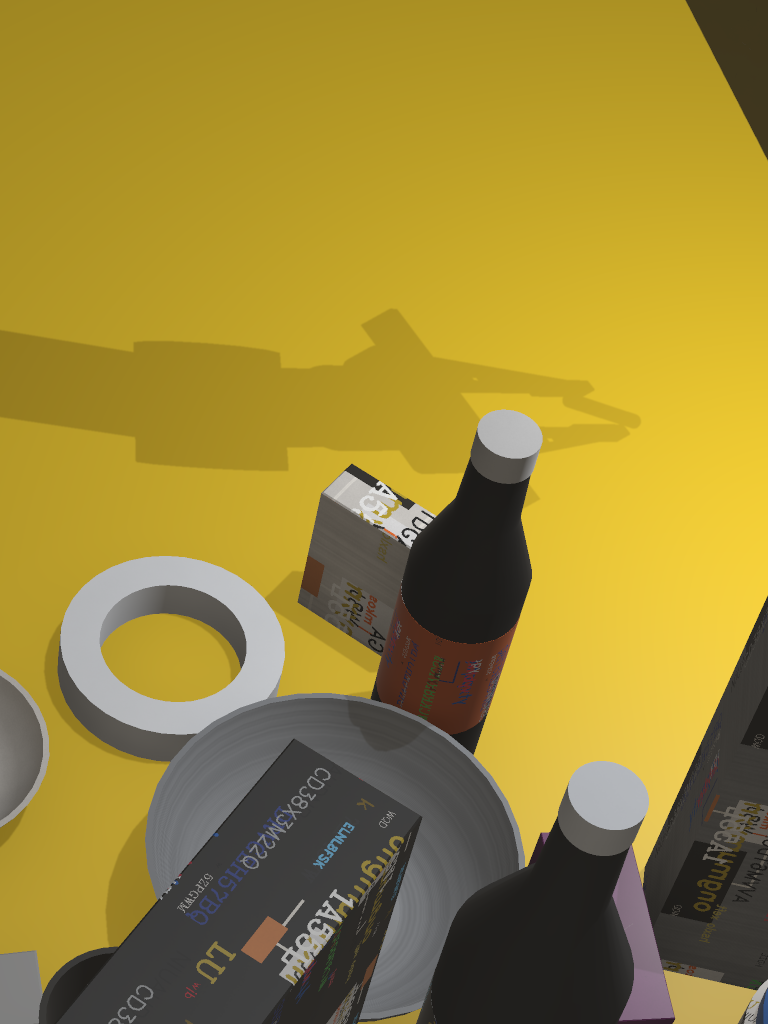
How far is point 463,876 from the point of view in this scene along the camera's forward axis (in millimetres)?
1154

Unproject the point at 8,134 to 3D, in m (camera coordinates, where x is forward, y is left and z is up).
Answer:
(1.489, 0.237, 0.238)

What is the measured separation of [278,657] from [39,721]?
0.131 metres

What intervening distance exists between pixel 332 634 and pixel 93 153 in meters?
0.399

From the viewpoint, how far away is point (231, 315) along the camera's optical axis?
1.415 meters

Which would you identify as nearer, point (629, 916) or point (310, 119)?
point (629, 916)

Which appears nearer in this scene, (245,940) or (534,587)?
(245,940)

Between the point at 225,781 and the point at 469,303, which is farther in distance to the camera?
the point at 469,303

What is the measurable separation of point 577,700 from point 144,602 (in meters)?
0.237

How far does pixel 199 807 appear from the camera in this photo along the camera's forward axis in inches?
45.23

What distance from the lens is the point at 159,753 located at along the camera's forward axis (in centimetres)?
119.0

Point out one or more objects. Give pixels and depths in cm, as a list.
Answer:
- bottle (464, 588): 110.6 cm

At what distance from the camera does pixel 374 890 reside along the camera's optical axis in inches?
32.82

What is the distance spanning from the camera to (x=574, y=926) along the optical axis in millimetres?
890

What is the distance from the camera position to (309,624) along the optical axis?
1.269m

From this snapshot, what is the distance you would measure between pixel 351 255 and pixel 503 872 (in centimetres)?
47.7

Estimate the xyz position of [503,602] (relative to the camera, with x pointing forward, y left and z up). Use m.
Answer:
(1.114, -0.056, -0.043)

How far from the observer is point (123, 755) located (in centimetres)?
119.4
